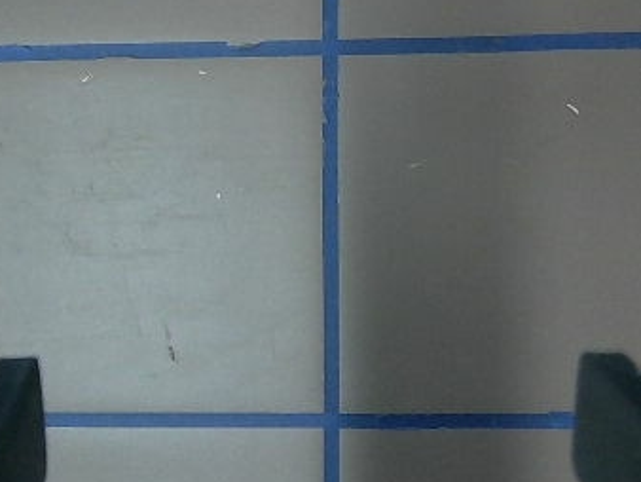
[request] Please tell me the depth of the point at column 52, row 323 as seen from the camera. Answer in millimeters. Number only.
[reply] 569
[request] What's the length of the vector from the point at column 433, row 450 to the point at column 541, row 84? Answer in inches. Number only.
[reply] 9.5
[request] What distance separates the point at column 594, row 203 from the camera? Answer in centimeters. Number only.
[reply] 56.4
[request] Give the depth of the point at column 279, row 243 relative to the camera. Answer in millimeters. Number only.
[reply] 564
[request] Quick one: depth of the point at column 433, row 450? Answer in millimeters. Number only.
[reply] 592
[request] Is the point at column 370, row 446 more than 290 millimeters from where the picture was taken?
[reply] Yes.
